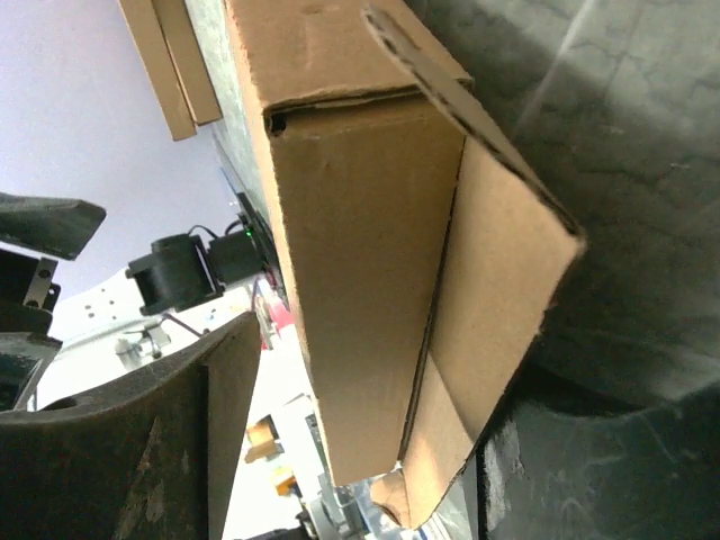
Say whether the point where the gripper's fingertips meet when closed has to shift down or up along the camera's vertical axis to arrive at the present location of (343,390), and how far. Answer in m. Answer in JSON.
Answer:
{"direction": "down", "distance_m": 0.019}

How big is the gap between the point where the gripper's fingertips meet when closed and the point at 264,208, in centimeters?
36.5

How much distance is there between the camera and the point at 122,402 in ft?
0.257

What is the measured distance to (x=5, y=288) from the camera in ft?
0.778

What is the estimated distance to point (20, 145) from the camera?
2.091 feet

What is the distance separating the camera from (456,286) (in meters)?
0.087

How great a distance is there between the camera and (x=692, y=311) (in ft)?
0.227

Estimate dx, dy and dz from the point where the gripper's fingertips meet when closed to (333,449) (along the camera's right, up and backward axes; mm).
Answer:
(-10, -49, -10)

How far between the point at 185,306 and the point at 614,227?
51.2 cm

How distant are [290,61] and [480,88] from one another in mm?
46

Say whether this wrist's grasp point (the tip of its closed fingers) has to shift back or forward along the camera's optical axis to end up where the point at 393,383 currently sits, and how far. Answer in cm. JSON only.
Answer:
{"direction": "back", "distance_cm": 2.0}

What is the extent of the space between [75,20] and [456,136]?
2.390ft

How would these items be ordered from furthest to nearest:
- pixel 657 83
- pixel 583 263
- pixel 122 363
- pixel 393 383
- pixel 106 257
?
pixel 122 363 > pixel 106 257 > pixel 393 383 > pixel 583 263 > pixel 657 83

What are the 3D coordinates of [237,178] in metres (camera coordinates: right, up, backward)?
(-0.185, 0.125, -0.624)

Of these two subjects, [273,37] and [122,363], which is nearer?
[273,37]

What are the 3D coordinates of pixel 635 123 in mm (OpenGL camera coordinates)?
(41, 22, -67)

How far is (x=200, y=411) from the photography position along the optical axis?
91 mm

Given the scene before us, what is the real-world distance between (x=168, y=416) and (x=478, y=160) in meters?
0.066

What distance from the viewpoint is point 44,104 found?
623 millimetres

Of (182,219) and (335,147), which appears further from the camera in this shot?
(182,219)

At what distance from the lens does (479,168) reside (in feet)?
0.218

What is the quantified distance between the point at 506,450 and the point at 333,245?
4.5cm

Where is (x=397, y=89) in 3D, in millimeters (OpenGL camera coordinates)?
(4, 26, -66)

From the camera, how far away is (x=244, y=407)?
12.1cm

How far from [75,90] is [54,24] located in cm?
8.4

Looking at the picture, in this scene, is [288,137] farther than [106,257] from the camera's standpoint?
No

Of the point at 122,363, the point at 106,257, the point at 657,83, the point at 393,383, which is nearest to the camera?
the point at 657,83
